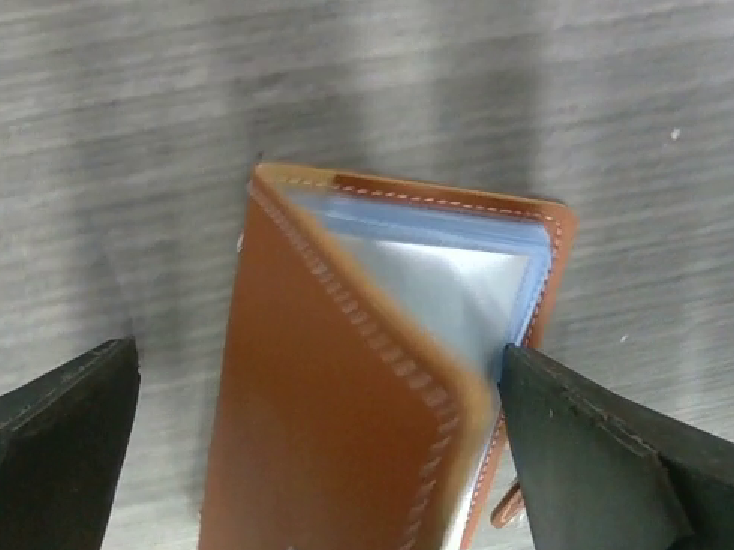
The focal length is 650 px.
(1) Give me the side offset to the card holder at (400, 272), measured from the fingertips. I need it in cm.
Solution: 1.8 centimeters to the right
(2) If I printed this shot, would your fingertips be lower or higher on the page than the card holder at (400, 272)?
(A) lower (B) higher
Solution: (A)
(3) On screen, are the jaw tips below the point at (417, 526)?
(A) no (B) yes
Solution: (A)
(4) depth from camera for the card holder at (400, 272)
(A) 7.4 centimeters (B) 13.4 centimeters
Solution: (B)
